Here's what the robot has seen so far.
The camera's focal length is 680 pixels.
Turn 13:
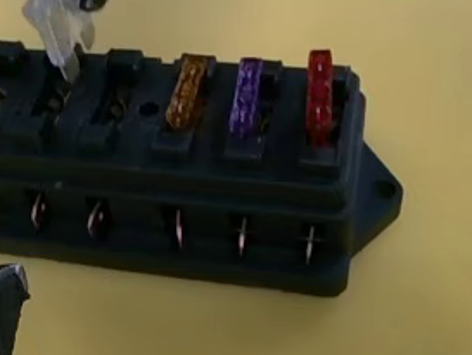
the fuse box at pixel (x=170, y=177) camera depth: 14.0 cm.
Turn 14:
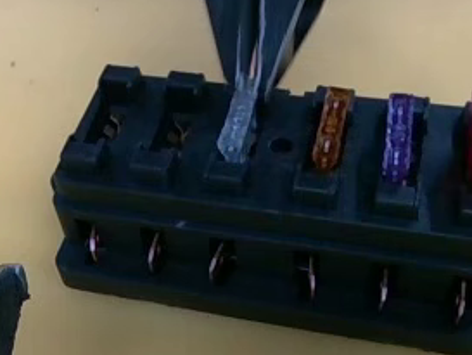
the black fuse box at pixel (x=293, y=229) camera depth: 13.1 cm.
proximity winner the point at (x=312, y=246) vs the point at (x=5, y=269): The point at (x=5, y=269).
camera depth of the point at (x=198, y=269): 14.4 cm.
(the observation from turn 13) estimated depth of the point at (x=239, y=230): 14.4 cm.
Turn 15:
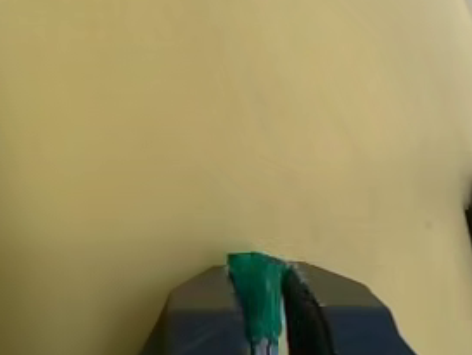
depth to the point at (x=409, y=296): 16.9 cm.
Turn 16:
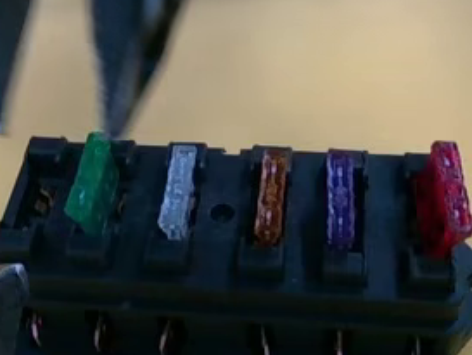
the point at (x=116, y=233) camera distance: 13.1 cm.
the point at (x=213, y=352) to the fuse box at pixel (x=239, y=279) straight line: 2.0 cm.
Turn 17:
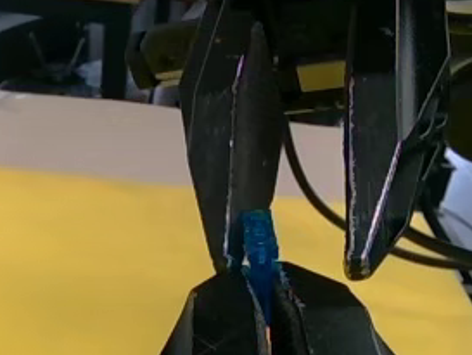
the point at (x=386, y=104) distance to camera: 11.5 cm.
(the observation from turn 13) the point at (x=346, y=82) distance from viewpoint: 14.7 cm.
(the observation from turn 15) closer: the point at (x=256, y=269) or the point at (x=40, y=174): The point at (x=40, y=174).
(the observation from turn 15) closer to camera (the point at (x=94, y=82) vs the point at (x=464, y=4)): The point at (x=94, y=82).
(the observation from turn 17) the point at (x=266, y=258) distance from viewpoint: 9.5 cm.
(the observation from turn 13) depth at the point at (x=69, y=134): 14.7 cm.
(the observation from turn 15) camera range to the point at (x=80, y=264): 8.3 cm.
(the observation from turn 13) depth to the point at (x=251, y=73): 14.5 cm.
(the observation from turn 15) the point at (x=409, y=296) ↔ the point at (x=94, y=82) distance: 10.6 cm.
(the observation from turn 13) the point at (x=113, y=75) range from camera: 15.6 cm.
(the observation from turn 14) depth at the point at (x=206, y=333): 14.4 cm.
